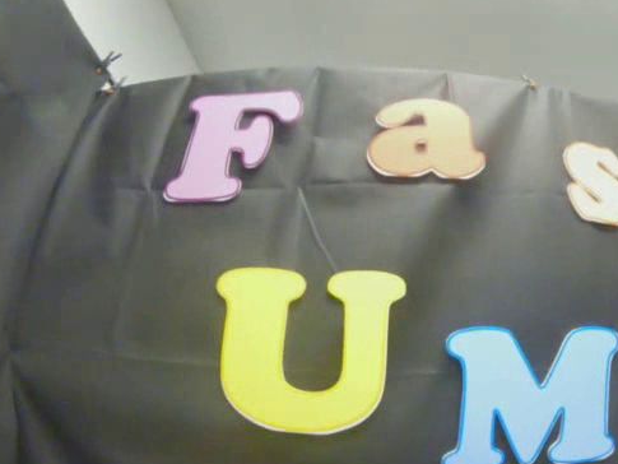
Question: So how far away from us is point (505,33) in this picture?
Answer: 182.3 centimeters.

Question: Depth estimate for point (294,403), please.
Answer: 67.9 centimeters.

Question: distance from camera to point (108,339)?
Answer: 77.1 centimeters.

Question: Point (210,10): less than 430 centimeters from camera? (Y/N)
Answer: Y.

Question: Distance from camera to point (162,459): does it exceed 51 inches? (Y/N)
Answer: N.

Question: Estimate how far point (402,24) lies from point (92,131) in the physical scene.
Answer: 173.1 centimeters.

